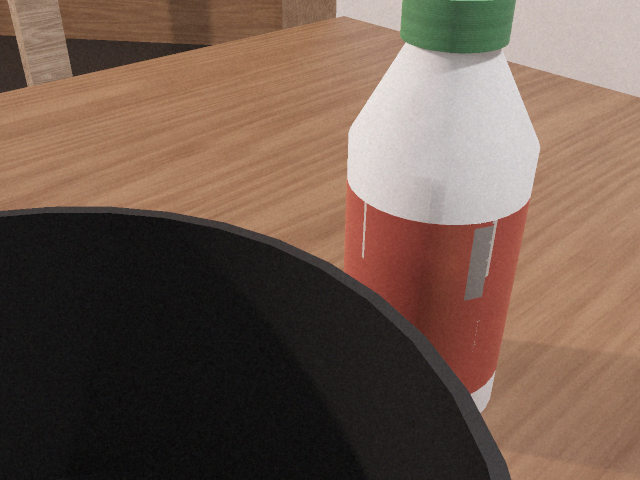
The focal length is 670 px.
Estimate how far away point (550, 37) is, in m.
0.547
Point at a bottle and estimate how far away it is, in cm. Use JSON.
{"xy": [444, 182], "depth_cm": 17.8}
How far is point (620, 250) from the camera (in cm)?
32.8
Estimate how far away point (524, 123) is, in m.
0.186
